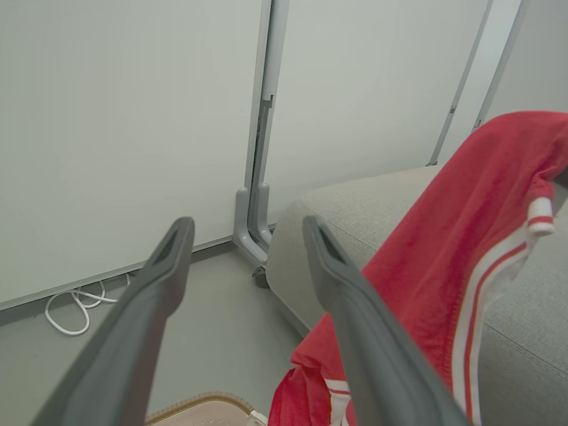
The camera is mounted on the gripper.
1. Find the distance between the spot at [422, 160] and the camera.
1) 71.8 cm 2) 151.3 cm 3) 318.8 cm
2)
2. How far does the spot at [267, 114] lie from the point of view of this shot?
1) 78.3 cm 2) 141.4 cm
1)
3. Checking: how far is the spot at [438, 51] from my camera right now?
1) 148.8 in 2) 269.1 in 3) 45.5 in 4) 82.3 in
3)
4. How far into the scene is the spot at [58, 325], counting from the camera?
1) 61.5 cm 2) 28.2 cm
1)
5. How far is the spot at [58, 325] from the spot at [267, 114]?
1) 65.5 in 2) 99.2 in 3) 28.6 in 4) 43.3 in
3)
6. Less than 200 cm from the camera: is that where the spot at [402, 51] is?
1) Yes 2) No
1)
